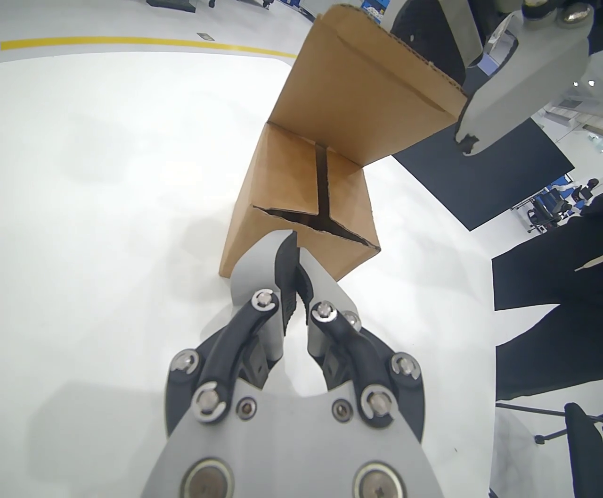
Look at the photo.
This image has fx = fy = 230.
**Question:** What's the 3D distance the spot at pixel 197,8 to the spot at pixel 360,197 (cm)? Roughly is fine.
**Answer:** Estimated: 350 cm.

**Question:** Could you estimate how far the spot at pixel 164,150 is from the camera (cm)? Roughly is fine.
**Answer:** About 20 cm from the camera.

**Question:** how far away is the spot at pixel 344,20 from the spot at pixel 88,356
Answer in cm. Roughly is fine.
**Answer:** roughly 19 cm

**Question:** Can you measure the spot at pixel 62,178 to the spot at pixel 164,150 (cm)? Roughly is fine.
**Answer:** It's about 8 cm.

**Question:** Need depth of the spot at pixel 344,20 from the camera. Answer in cm. Roughly is fine.
**Answer:** Approximately 8 cm.

**Question:** Nearer to camera: the spot at pixel 458,265, or the spot at pixel 88,356?
**Answer:** The spot at pixel 88,356 is the nearer one.

**Question:** Which one is farther, camera-wise: the spot at pixel 62,178 or the spot at pixel 197,8?
**Answer:** Looks like the spot at pixel 197,8.

**Question:** Is the gap between the camera and the spot at pixel 360,197 smaller than 10 cm? Return a boolean.
**Answer:** False

